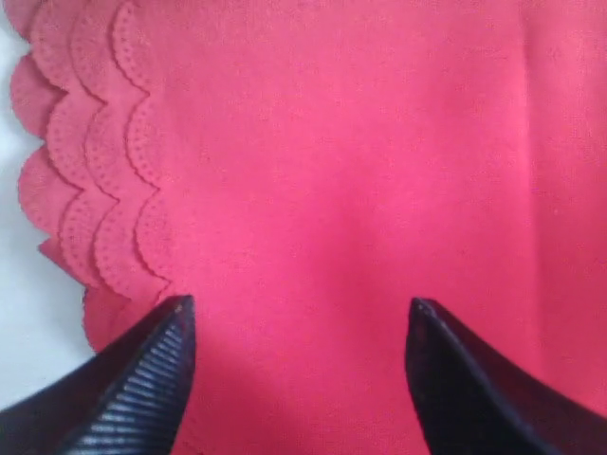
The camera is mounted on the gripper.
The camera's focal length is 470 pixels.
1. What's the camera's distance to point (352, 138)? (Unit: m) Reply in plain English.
About 0.196 m.
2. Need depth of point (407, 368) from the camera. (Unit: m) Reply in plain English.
About 0.118 m.
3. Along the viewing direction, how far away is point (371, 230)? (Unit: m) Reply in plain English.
Around 0.196 m.
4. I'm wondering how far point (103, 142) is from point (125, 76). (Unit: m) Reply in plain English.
Just about 0.027 m.
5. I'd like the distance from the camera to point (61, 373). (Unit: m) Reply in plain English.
Looks like 0.189 m.
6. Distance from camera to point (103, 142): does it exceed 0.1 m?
Yes
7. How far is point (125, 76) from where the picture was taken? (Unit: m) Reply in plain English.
I'd say 0.180 m.
